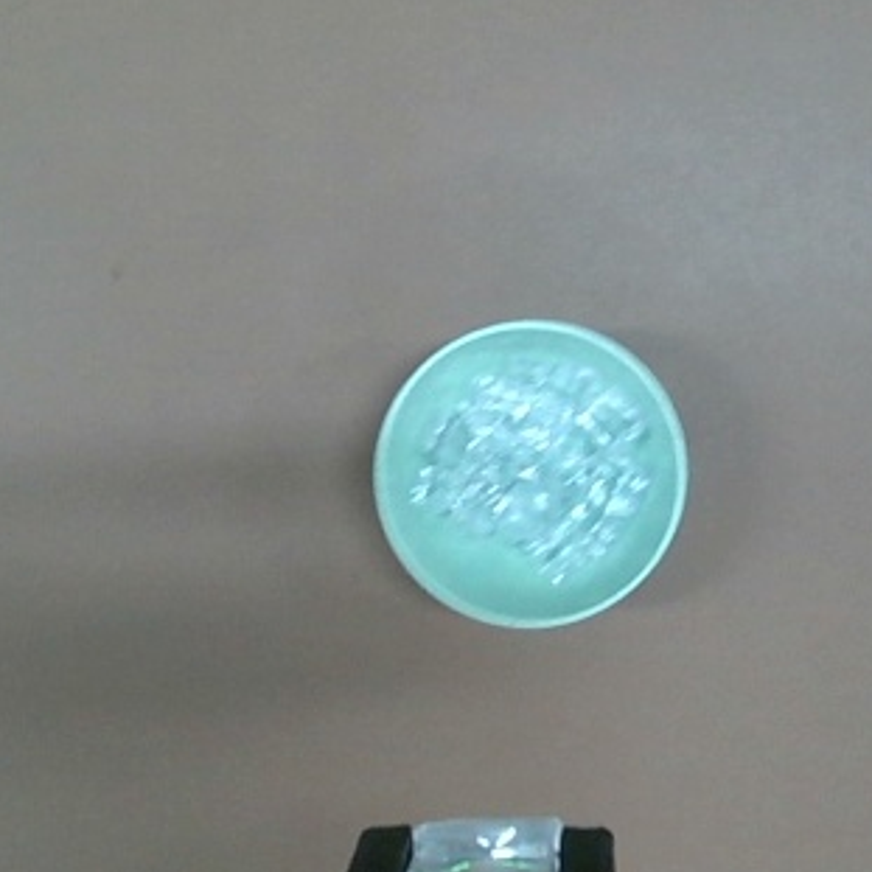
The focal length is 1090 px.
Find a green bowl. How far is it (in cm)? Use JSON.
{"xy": [388, 469], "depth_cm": 47.8}
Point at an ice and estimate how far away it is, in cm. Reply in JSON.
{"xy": [542, 461], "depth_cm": 49.8}
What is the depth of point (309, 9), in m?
0.489
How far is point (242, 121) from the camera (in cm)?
49.7
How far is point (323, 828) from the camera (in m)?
0.552
